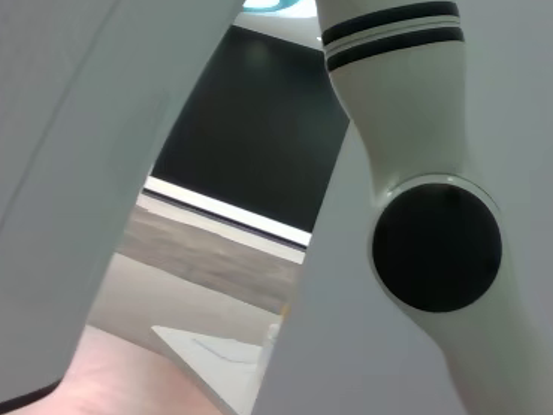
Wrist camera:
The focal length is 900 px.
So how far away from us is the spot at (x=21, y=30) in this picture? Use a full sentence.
The distance between the lens and the spot at (x=21, y=30) is 8.3 in.
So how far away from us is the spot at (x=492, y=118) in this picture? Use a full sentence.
The distance between the lens and the spot at (x=492, y=118) is 25.7 in.
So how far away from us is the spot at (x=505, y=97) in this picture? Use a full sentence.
The distance between the lens and the spot at (x=505, y=97) is 25.6 in.
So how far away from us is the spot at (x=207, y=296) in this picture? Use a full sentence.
The distance between the lens and the spot at (x=207, y=296) is 86.5 in.
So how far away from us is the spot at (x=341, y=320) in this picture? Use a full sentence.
The distance between the lens and the spot at (x=341, y=320) is 26.7 in.
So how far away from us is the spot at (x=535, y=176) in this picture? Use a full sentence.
The distance between the lens and the spot at (x=535, y=176) is 25.3 in.
